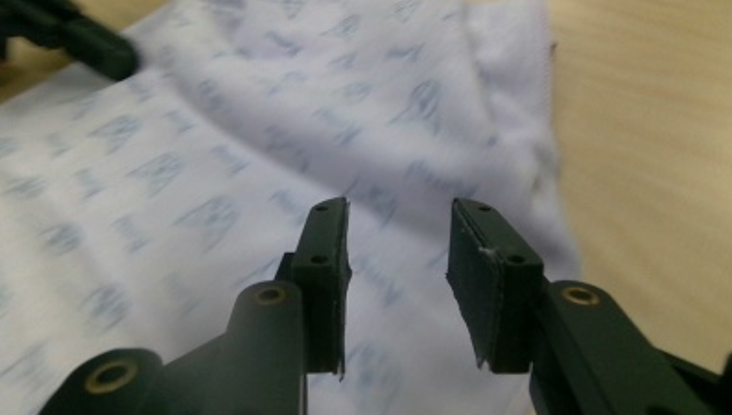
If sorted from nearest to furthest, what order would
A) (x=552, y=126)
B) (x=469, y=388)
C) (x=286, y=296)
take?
(x=286, y=296) → (x=469, y=388) → (x=552, y=126)

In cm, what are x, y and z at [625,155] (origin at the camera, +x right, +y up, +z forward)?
(12.1, 2.4, 18.6)

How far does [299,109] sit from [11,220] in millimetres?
169

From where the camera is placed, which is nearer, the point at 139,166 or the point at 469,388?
the point at 469,388

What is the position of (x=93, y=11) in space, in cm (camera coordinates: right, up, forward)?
(-25.6, 18.4, 37.1)

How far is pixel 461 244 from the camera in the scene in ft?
0.31

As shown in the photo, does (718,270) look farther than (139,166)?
No

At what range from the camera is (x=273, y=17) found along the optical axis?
0.919ft

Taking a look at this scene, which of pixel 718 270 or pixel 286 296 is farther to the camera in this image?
pixel 718 270

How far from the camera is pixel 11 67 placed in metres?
0.32

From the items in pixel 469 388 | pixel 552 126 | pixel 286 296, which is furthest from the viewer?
pixel 552 126

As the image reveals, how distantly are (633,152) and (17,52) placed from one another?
0.46 meters

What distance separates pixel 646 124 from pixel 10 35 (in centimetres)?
38.5

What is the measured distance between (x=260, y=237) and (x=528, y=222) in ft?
0.38

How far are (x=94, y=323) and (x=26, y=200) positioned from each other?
0.349 ft

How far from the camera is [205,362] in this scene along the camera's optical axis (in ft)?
0.20

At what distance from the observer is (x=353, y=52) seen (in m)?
0.25

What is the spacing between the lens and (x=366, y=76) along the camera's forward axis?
23.3cm

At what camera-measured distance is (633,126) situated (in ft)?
0.64

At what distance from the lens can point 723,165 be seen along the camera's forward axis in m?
0.17

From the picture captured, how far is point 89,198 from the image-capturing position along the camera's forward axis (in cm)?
21.8

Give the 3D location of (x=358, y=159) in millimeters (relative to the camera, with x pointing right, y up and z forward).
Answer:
(-4, 24, 196)

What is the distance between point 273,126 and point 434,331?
0.14 meters
